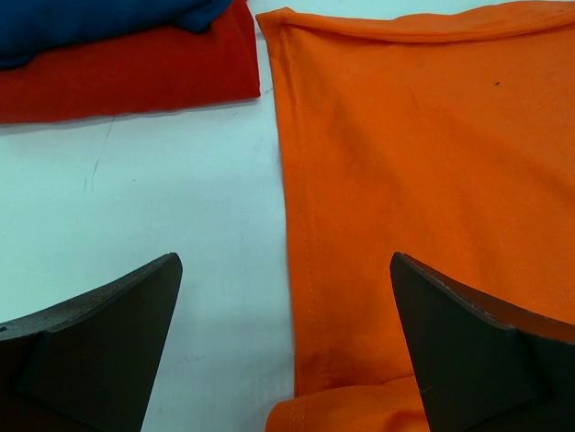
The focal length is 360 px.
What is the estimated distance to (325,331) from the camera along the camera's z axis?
0.192 metres

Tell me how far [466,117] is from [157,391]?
0.255 m

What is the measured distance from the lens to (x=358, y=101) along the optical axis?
0.820ft

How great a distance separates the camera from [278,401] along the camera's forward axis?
7.07 inches

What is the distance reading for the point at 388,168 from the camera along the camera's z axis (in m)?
0.230

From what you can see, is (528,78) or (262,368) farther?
(528,78)

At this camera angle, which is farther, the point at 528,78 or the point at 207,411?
the point at 528,78

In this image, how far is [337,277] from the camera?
0.204 metres

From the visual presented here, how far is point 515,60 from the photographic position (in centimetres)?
26.5

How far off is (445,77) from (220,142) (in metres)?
0.168

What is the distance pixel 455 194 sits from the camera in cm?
22.3

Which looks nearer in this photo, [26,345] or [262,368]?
[26,345]

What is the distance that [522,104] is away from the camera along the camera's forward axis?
24.9 cm

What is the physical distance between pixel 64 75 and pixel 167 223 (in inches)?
4.57

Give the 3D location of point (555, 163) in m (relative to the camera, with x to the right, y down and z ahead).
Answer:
(0.172, -0.034, 0.229)

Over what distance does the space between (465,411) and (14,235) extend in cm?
25.6

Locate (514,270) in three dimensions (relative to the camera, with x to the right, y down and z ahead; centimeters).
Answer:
(12.9, 3.1, 20.2)
